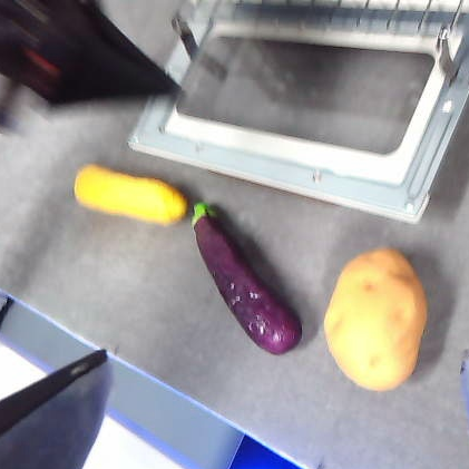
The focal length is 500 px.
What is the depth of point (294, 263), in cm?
41.3
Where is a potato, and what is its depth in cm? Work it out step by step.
Position in the image: (377, 312)
Edge pixels: (359, 385), (391, 250)
Apparent size = √((391 − 359)² + (385 − 250)²) = 139 px
Physical size ≈ 9.1 cm
Distance from the camera = focal length × physical size ÷ apparent size = 500 × 9.1 ÷ 139 = 32.7 cm
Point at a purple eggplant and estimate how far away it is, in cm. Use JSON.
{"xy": [265, 318], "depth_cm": 36.9}
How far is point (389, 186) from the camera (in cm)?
35.3
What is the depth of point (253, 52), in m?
0.499
